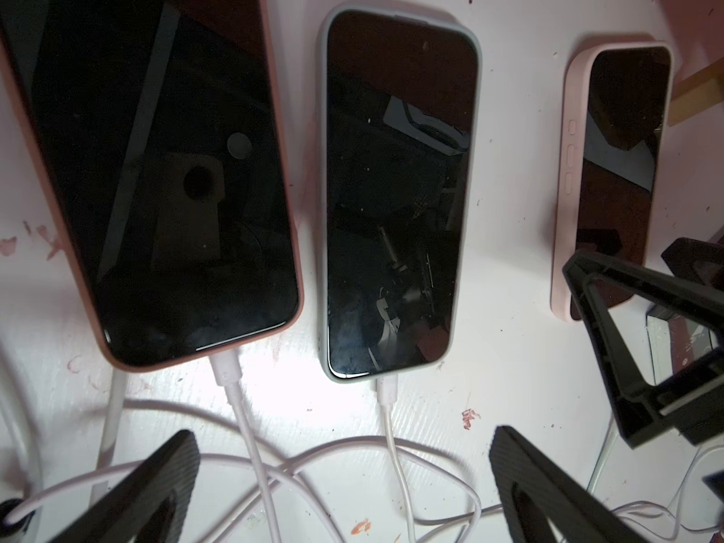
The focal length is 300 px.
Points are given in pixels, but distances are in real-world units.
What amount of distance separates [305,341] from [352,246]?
49mm

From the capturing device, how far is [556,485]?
2.82 inches

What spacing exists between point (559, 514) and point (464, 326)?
0.120 meters

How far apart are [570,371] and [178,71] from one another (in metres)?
0.293

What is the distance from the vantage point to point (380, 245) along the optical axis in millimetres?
144

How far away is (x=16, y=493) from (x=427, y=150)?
8.48 inches

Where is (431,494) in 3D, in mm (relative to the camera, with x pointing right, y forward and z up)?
(47, 209, -141)

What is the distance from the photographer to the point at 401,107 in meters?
0.134

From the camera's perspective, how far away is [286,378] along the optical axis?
14.8 cm

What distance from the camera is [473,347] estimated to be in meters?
0.194

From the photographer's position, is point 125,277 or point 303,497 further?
point 303,497

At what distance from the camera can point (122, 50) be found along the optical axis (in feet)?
0.284

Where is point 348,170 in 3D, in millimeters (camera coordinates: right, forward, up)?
(-6, 130, 40)

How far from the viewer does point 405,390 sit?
18.0cm

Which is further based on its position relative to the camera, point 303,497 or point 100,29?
point 303,497

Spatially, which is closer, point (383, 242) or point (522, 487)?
point (522, 487)

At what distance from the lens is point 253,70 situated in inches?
4.07
